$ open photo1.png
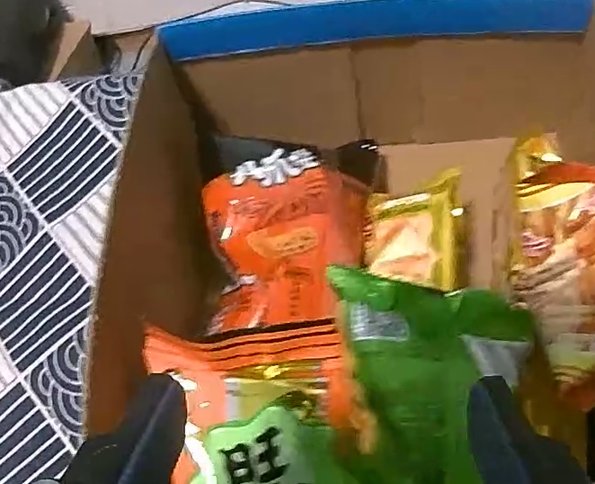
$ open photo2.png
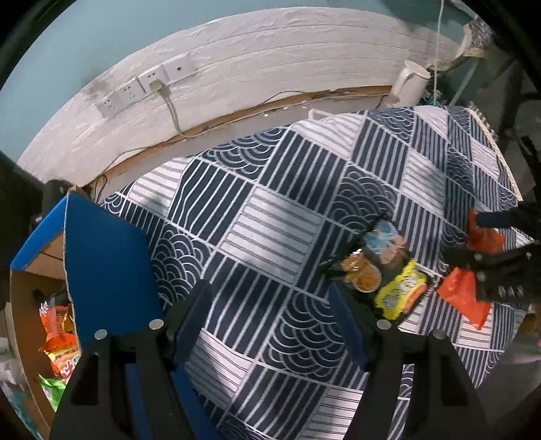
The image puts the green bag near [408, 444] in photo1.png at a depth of 15 cm.
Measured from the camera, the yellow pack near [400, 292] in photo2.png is 14 cm away.
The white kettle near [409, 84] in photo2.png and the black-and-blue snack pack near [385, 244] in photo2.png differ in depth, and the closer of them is the black-and-blue snack pack.
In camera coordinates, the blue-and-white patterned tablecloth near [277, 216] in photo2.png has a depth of 19 cm.
